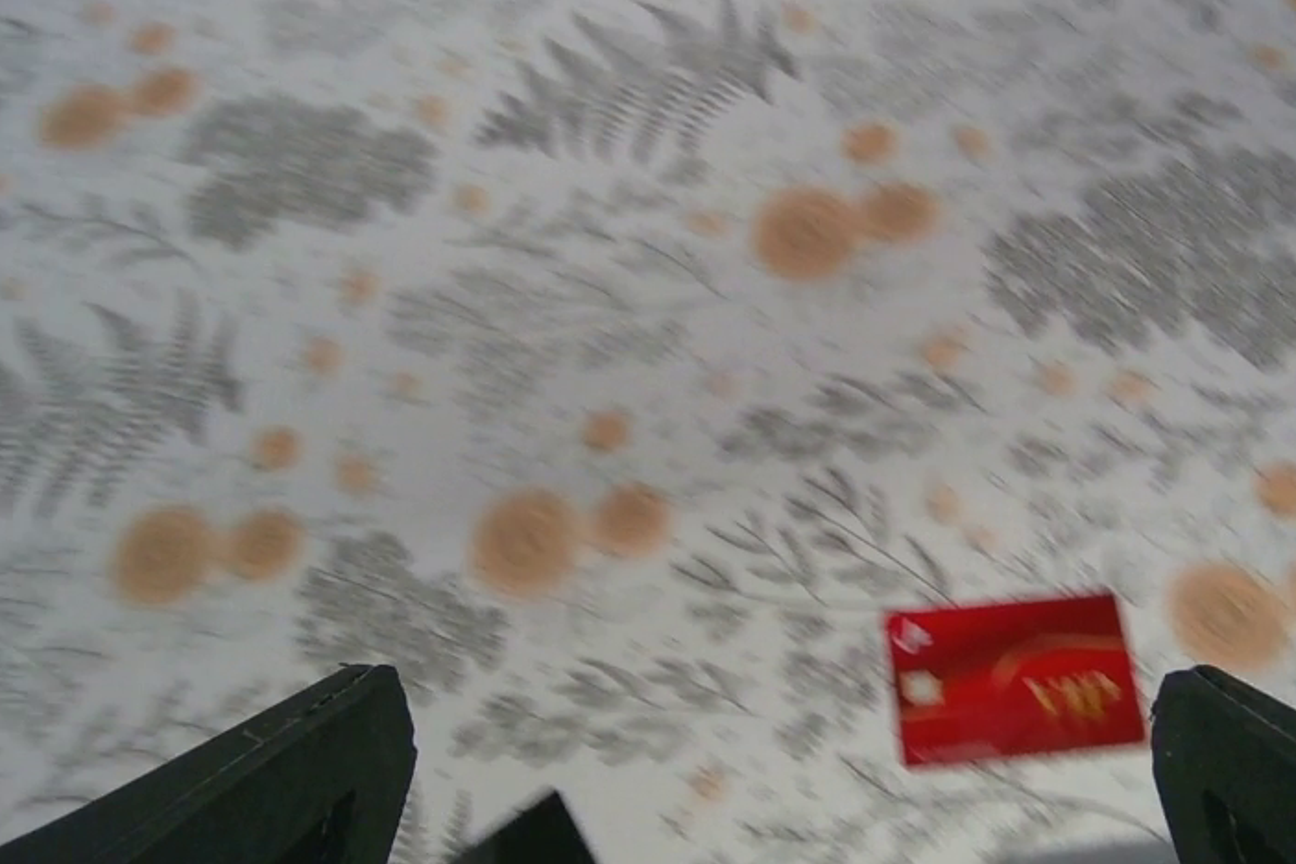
Ignoring the half of the frame that the red card at column 1012, row 674 is in, which half remains to look at, left or right?

Left

Does moving the red card at column 1012, row 674 leftward, as the camera sees it, eat into the gap between it and the black VIP credit card at column 545, row 829?

Yes

